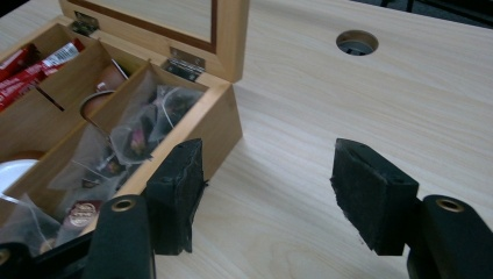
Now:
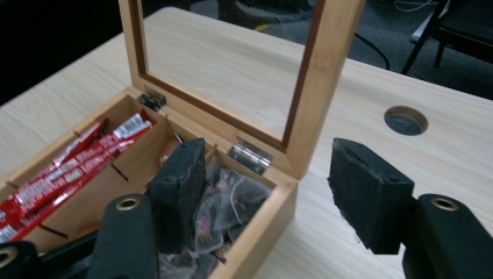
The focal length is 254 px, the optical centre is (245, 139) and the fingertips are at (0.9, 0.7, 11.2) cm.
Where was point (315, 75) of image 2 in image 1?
out of view
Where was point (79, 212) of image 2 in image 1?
[4, 138]
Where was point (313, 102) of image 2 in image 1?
out of view
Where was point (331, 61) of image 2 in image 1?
out of view
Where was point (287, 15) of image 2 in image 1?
out of view
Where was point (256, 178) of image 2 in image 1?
[190, 86]
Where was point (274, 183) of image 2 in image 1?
[207, 86]
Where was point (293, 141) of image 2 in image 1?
[220, 38]
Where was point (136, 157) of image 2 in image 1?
[70, 84]
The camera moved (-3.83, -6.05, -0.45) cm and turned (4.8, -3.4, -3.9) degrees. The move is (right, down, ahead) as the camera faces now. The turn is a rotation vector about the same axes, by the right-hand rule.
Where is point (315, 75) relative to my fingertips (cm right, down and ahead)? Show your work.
Same point in image 1: out of view, so can't triangulate
Depth ≈ 15.8 cm
Right of the camera = (x - centre x) × depth / focal length = (315 - 245) × 15.8 / 254 = 4.4 cm
Down from the camera = (y - centre y) × depth / focal length = (75 - 139) × 15.8 / 254 = -4.0 cm
From the fingertips = (right, down, depth) - fingertips = (4.4, -4.0, 15.8) - (0.9, 0.7, 11.2) = (3.5, -4.7, 4.6) cm
Between the fingers? no
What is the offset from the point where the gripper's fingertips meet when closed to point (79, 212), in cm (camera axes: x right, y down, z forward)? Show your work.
Same point in image 1: (4, 138)
Lens distortion: small
Corrected for the turn = (4, 138) rotated by (-4.8, 3.4, 3.9) degrees = (31, 144)
Disparity in y = 144 - 212 = -68 px
Pixels from centre = 144 - 139 = 5 px
Depth = (focal length × move down - pixels from centre × move ahead) / disparity = (254 × (-6.05) - 5 × (-0.45)) / (-68) = (-1536.7 - (-2.25)) / (-68) = -1534.45 / (-68) = 22.6 cm
Right of the camera ≈ -15.0 cm
Down from the camera ≈ 6.6 cm
From the fingertips = (right, down, depth) - fingertips = (-15.0, 6.6, 22.6) - (0.9, 0.7, 11.2) = (-15.9, 5.9, 11.4) cm
Between the fingers? no
